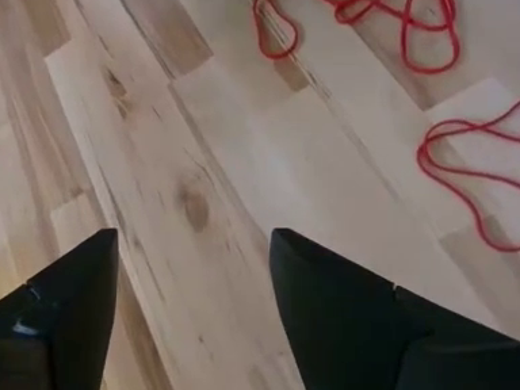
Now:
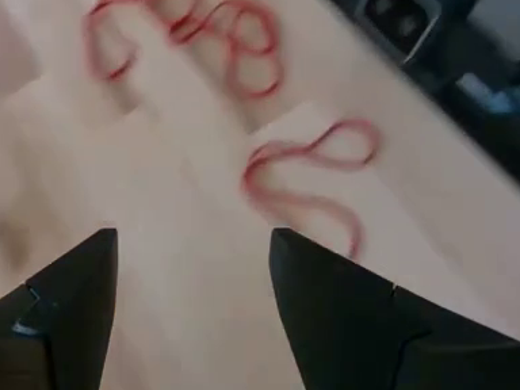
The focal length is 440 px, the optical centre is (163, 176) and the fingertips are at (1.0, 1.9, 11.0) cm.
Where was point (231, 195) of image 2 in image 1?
[406, 169]
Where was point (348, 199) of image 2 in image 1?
out of view
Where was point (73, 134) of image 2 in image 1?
[245, 111]
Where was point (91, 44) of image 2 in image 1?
[259, 25]
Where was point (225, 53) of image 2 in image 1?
[398, 30]
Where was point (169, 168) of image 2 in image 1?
[342, 143]
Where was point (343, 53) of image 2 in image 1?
out of view
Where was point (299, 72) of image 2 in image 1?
[479, 47]
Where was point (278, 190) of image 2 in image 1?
[457, 165]
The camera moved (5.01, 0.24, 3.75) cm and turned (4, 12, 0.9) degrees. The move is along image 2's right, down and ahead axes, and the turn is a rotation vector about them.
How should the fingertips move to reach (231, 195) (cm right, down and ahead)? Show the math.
Match in image 1: (406, 169)
Lens distortion: small
Corrected for the turn = (406, 169) rotated by (-4, -12, -0.9) degrees = (297, 196)
Shift in x = 297 - 231 = 66 px
Pixels from centre = 297 - 163 = 134 px
Depth = (focal length * move right - pixels from centre * move ahead) / shift = (440 * 5.01 - 134 * 3.75) / 66 = (2204.4 - 502.5) / 66 = 1701.9 / 66 = 25.8 cm
Right of the camera = (x - centre x) * depth / focal length = (231 - 163) * 25.8 / 440 = 4.0 cm
Down from the camera = (y - centre y) * depth / focal length = (195 - 176) * 25.8 / 440 = 1.1 cm
Offset = (right, down, depth) - fingertips = (4.0, 1.1, 25.8) - (1.0, 1.9, 11.0) = (3.0, -0.8, 14.8) cm
Would closing now pinch that exact spot? no
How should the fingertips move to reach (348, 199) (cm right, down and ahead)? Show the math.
Match in image 1: out of view, so can't triangulate
Depth ~ 23.6 cm
Right of the camera = (x - centre x) * depth / focal length = (348 - 163) * 23.6 / 440 = 9.9 cm
Down from the camera = (y - centre y) * depth / focal length = (199 - 176) * 23.6 / 440 = 1.2 cm
Offset = (right, down, depth) - fingertips = (9.9, 1.2, 23.6) - (1.0, 1.9, 11.0) = (8.9, -0.7, 12.6) cm
Would closing now pinch that exact spot? no
